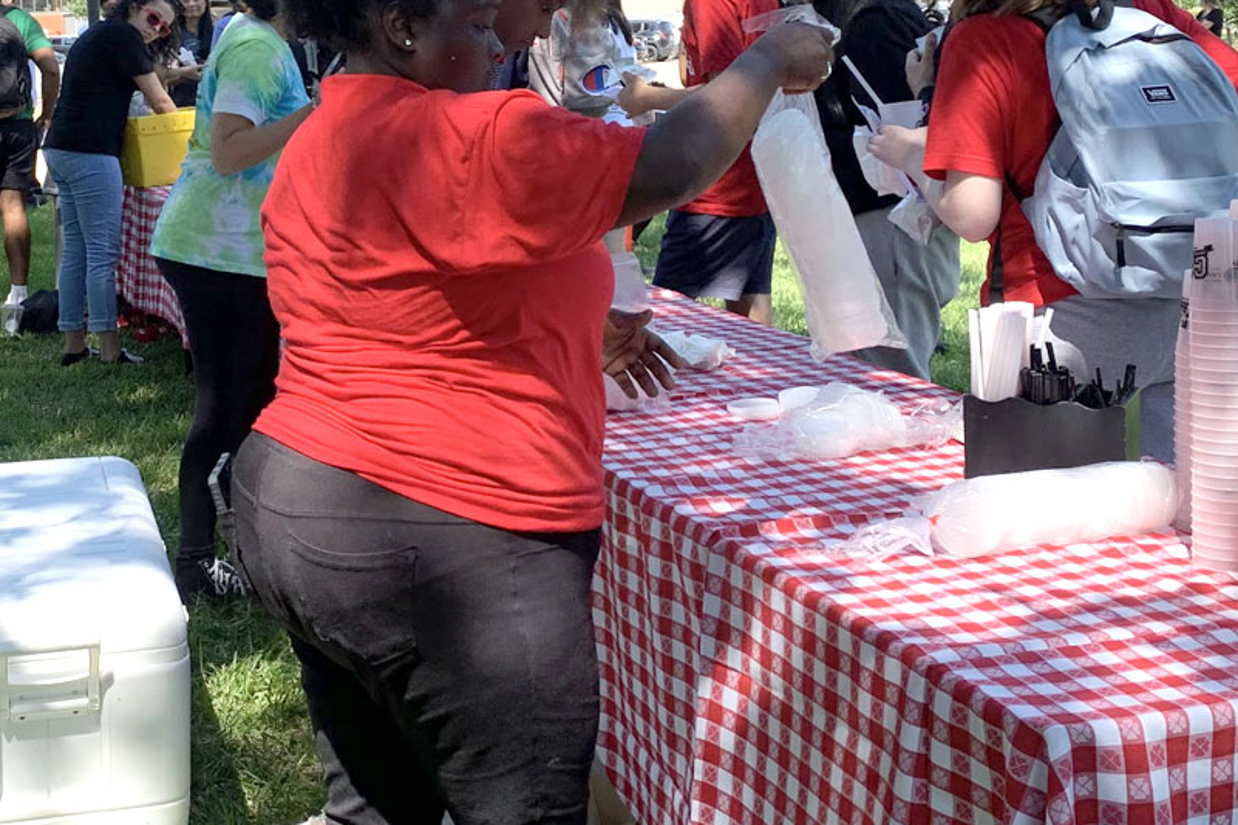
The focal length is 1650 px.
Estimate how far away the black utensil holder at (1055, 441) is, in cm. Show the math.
Endpoints: (963, 435), (1127, 435)
Physical size ≈ 22.6 cm
Size in the image = 1127 - 963 = 164 px
Depth = focal length × physical size / size in the image = 1650 × 22.6 / 164 = 227.4 cm
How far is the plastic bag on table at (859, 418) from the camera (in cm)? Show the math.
Endpoints: (733, 439), (955, 406)
Physical size ≈ 37.1 cm
Size in the image = √((955 - 733)² + (439 - 406)²) = 224 px
Depth = focal length × physical size / size in the image = 1650 × 37.1 / 224 = 273.3 cm
